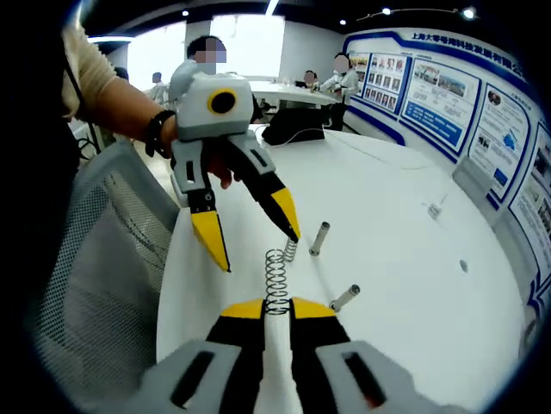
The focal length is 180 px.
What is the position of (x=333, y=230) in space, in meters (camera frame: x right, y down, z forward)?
(0.092, 0.029, 0.290)

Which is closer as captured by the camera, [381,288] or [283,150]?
[381,288]

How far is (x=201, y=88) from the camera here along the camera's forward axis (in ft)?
0.38

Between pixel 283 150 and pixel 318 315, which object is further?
pixel 283 150

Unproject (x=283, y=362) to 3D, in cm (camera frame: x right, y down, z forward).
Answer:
(0.6, 15.9, 14.5)

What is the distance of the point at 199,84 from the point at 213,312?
9.10 inches

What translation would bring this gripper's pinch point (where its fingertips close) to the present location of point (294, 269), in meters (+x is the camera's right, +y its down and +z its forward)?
(0.018, 0.013, 0.108)

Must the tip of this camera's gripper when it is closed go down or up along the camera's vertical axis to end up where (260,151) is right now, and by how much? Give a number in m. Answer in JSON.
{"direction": "up", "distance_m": 0.127}

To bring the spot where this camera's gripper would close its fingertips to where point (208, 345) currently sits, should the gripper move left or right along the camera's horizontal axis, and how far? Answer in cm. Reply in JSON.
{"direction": "left", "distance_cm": 3.0}

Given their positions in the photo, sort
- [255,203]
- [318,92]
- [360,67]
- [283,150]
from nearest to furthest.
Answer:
[255,203] → [283,150] → [318,92] → [360,67]

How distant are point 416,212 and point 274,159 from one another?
38.7 cm

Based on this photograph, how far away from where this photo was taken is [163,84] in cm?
236.3

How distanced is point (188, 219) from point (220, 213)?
2.25 inches

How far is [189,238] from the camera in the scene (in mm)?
248

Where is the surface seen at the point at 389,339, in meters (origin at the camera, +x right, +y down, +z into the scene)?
(0.145, 0.164, 0.160)

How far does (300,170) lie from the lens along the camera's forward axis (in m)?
0.42

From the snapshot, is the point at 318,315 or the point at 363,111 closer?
the point at 318,315

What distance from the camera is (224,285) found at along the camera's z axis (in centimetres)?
20.6

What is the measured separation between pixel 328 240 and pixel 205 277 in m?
0.19

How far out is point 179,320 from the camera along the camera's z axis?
162mm

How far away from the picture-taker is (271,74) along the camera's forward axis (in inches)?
128.51

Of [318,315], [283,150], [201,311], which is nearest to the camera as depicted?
[318,315]

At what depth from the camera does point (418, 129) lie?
1.72m

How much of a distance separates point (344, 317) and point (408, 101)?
2.95 m

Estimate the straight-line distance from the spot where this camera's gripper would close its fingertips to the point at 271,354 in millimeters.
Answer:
93

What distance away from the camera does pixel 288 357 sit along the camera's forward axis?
0.15 metres

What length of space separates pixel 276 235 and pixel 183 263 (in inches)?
5.59
